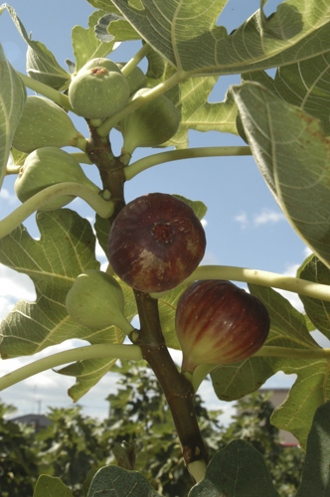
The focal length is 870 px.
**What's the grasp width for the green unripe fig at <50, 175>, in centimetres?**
roughly 3.4 centimetres

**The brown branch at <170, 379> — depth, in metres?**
Close to 0.468 metres.

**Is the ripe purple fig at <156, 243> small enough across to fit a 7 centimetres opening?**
yes

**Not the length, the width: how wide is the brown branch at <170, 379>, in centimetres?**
1.2 centimetres wide.

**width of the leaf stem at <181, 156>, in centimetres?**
0.5 centimetres wide.

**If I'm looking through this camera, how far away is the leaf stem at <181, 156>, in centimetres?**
Looks like 50.7 centimetres.

